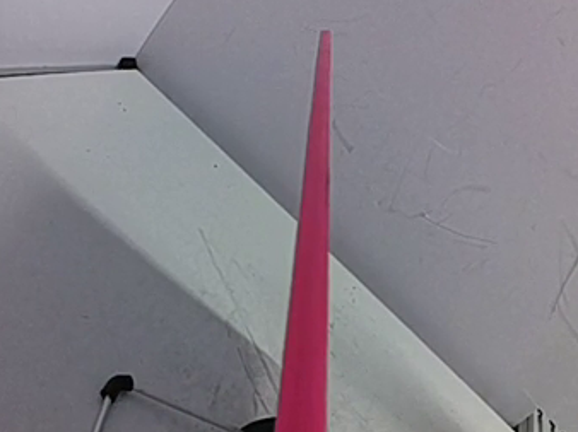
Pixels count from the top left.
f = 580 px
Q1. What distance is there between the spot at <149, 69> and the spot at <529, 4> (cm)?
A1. approx. 51.5 centimetres

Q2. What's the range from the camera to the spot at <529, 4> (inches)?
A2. approx. 24.0 inches

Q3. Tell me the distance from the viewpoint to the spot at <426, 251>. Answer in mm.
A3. approx. 708 millimetres

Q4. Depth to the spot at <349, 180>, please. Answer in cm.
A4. approx. 72.7 centimetres

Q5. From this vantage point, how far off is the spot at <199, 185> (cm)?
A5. approx. 64.1 centimetres

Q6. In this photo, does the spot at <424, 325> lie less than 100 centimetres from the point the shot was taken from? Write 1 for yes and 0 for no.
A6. 1

